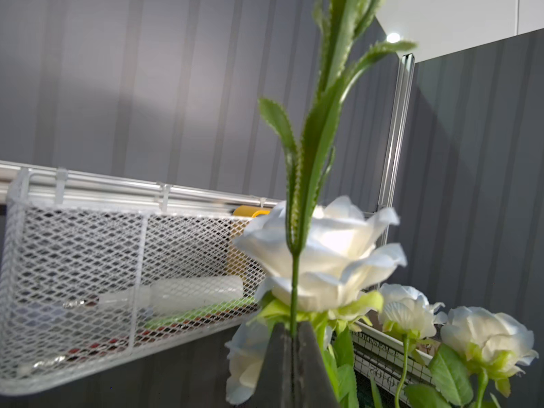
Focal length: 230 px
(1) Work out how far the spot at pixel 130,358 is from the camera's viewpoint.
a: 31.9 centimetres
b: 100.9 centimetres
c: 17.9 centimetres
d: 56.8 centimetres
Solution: c: 17.9 centimetres
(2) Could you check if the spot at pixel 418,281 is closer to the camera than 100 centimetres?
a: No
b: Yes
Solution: b: Yes
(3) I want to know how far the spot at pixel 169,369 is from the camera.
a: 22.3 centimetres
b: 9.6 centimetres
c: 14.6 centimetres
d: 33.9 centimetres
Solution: d: 33.9 centimetres
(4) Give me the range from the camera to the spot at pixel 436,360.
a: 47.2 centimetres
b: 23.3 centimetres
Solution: b: 23.3 centimetres
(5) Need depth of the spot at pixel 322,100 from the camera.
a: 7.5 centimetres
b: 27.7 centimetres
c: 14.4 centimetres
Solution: a: 7.5 centimetres
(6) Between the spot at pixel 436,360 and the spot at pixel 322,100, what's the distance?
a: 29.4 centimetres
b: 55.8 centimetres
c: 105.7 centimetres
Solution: a: 29.4 centimetres
